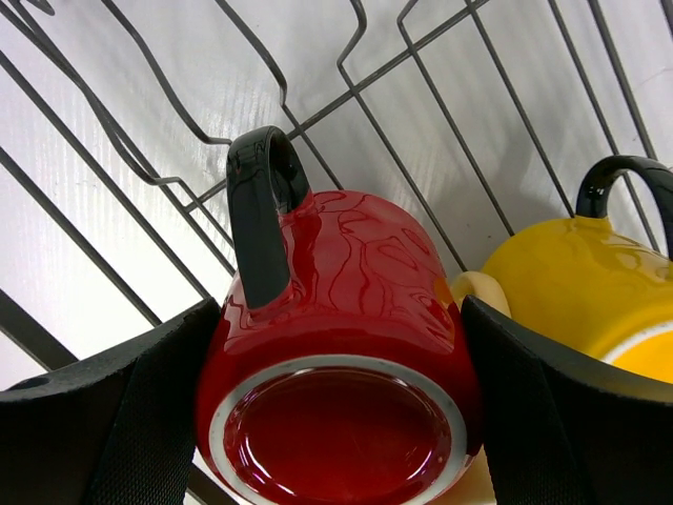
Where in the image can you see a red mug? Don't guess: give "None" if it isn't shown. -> x=347, y=305
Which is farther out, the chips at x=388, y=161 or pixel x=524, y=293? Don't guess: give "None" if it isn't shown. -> None
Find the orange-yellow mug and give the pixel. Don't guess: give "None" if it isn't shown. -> x=589, y=285
